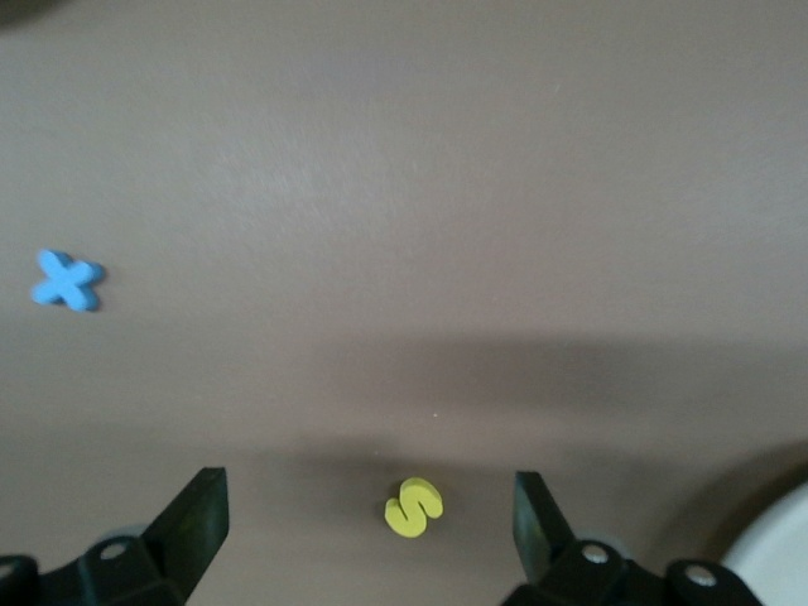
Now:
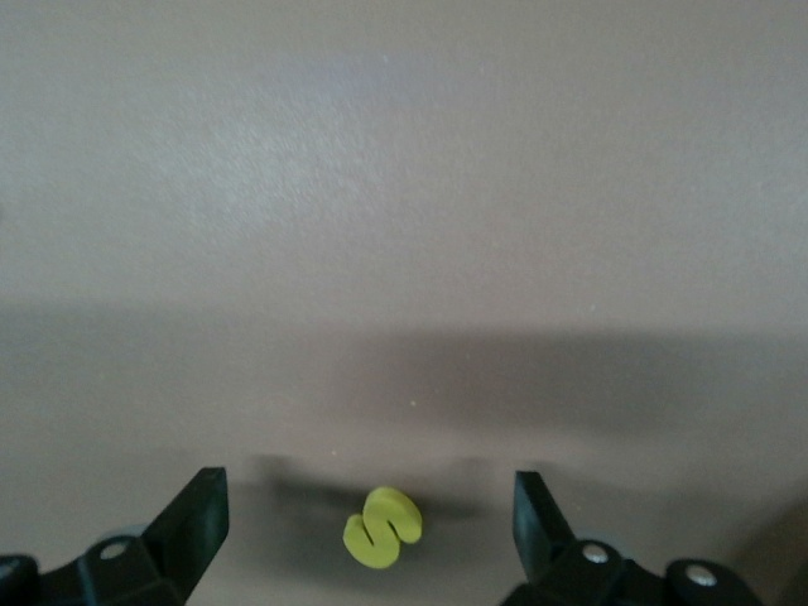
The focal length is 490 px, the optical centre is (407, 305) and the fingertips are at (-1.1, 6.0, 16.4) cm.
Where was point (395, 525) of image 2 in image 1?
[423, 505]
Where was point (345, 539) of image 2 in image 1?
[386, 516]
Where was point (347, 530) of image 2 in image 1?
[387, 510]
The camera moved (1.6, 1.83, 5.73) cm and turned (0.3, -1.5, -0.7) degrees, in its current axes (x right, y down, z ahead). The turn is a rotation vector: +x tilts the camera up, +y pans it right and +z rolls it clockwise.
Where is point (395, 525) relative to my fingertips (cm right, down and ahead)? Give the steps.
Match in image 1: (423, 505)
Lens distortion: small
Without the rotation = (423, 505) rotated by (-0.3, 1.5, 0.7) degrees = (433, 508)
Disparity in x = 433 - 395 = 38 px
Pixels from centre = 433 - 407 = 26 px
Depth = (focal length * move right - pixels from centre * move ahead) / disparity = (490 * 1.6 - 26 * 5.73) / 38 = (784 - 148.98) / 38 = 635.02 / 38 = 16.7 cm
Right of the camera = (x - centre x) * depth / focal length = (395 - 407) * 16.7 / 490 = -0.4 cm
Down from the camera = (y - centre y) * depth / focal length = (525 - 305) * 16.7 / 490 = 7.5 cm
From the fingertips = (right, down, depth) - fingertips = (-0.4, 7.5, 16.7) - (-1.1, 6.0, 16.4) = (0.7, 1.5, 0.3) cm
Is that point where the fingertips would close? maybe
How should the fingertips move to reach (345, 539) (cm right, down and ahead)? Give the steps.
Match in image 1: (386, 516)
Lens distortion: small
Without the rotation = (386, 516) rotated by (-0.3, 1.5, 0.7) degrees = (396, 519)
Disparity in x = 396 - 345 = 51 px
Pixels from centre = 396 - 407 = -11 px
Depth = (focal length * move right - pixels from centre * move ahead) / disparity = (490 * 1.6 - (-11) * 5.73) / 51 = (784 - (-63.03)) / 51 = 847.03 / 51 = 16.6 cm
Right of the camera = (x - centre x) * depth / focal length = (345 - 407) * 16.6 / 490 = -2.1 cm
Down from the camera = (y - centre y) * depth / focal length = (539 - 305) * 16.6 / 490 = 7.9 cm
From the fingertips = (right, down, depth) - fingertips = (-2.1, 7.9, 16.6) - (-1.1, 6.0, 16.4) = (-1.0, 1.9, 0.2) cm
Is that point where the fingertips would close? no
